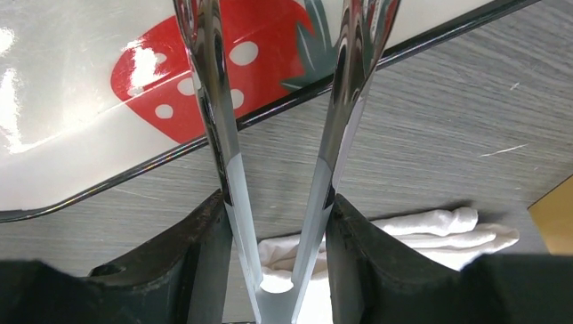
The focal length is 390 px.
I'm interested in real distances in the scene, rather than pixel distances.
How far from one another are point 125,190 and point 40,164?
0.144 ft

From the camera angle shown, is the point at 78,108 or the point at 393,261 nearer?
the point at 393,261

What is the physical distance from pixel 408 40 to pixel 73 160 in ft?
0.41

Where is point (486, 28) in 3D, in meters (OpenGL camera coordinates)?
(0.068, 0.046, -0.130)

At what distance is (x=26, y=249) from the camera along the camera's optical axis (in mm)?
223

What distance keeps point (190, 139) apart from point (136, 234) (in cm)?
12.1

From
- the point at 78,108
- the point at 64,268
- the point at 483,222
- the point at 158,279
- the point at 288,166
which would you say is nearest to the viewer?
the point at 158,279

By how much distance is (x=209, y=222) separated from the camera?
0.11 m

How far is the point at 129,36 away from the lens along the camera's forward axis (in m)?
0.11

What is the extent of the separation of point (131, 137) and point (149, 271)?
77 millimetres

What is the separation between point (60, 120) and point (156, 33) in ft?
0.17

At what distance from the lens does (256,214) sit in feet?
0.74

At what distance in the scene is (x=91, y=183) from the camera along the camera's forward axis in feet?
0.48

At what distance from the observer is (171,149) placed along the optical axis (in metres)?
0.14

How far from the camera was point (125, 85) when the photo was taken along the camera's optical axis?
0.12 metres

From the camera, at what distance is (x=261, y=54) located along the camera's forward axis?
0.12 m

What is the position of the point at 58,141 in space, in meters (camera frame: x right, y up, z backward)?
(-0.084, 0.008, -0.140)

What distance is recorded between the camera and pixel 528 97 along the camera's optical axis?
6.57 inches

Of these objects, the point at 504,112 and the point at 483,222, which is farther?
the point at 483,222

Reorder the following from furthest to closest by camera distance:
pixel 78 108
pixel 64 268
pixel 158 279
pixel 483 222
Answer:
pixel 483 222
pixel 64 268
pixel 78 108
pixel 158 279

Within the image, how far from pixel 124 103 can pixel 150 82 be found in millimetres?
14

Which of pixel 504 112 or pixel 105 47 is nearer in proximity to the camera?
pixel 105 47

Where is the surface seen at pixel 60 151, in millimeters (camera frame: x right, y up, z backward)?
(-85, 4, -143)
